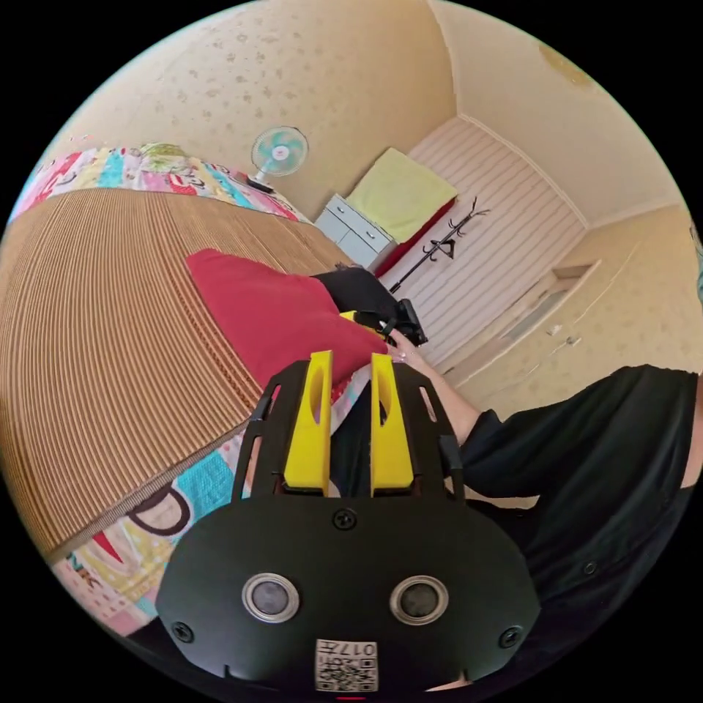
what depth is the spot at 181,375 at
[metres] 0.27 m
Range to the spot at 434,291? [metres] 2.98 m
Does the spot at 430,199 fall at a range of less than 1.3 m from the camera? no
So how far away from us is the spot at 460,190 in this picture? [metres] 2.23 m
